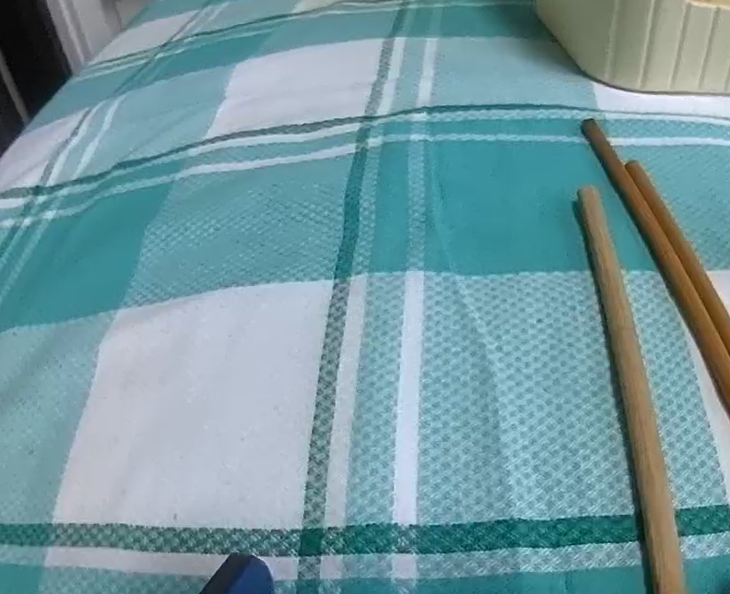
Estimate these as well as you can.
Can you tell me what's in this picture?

Three slim wooden sticks lie on a checked cloth, with part of a pale ribbed container at the top right and a dark blue tip poking in at the bottom.

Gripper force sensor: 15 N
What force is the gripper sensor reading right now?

15 N

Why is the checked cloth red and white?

The cloth is actually teal green and white, not red and white.

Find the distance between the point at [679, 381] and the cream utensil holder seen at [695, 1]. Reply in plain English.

The point at [679, 381] and the cream utensil holder seen at [695, 1] are 17.1 centimetres apart.

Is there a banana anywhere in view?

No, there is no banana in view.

